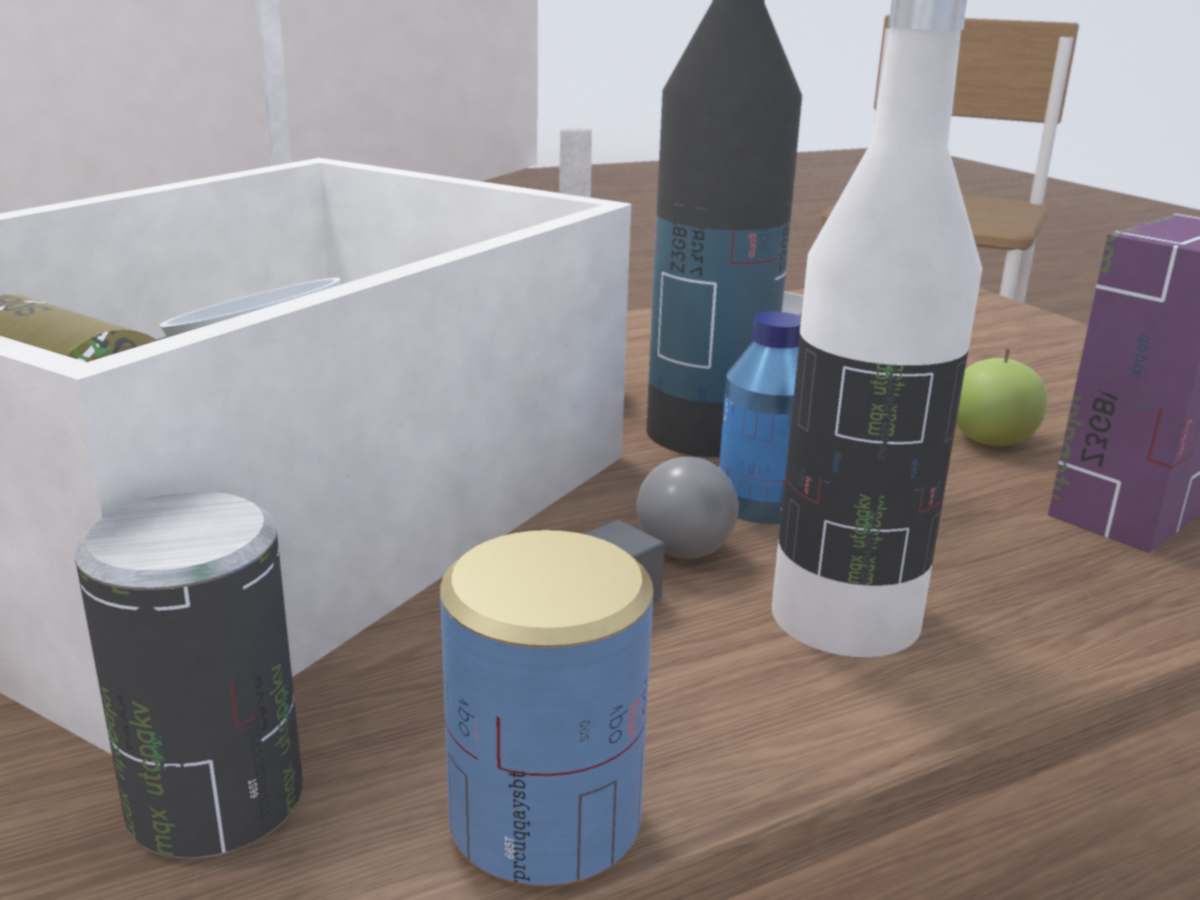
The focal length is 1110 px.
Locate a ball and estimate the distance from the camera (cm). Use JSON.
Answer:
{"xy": [688, 507], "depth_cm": 58.9}

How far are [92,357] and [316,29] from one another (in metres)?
3.80

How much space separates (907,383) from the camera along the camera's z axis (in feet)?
1.58

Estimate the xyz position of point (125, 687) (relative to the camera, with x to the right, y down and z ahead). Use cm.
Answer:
(-16.0, 8.0, 37.4)

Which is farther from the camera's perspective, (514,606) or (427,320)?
(427,320)

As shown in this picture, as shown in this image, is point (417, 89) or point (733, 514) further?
point (417, 89)

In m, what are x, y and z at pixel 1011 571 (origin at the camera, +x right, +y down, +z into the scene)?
(0.230, 0.068, 0.618)

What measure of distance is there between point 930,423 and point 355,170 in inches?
18.07

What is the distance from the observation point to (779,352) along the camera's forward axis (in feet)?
2.08

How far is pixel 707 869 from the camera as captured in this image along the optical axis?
42.0 cm

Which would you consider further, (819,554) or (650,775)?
(819,554)

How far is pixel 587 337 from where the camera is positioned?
0.67m

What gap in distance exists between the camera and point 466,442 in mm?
587

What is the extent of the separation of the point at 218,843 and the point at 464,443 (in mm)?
244

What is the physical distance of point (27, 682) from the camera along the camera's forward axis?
1.565 feet

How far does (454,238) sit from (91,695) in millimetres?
396

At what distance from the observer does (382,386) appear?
518 mm

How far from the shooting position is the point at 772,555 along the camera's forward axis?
628 mm
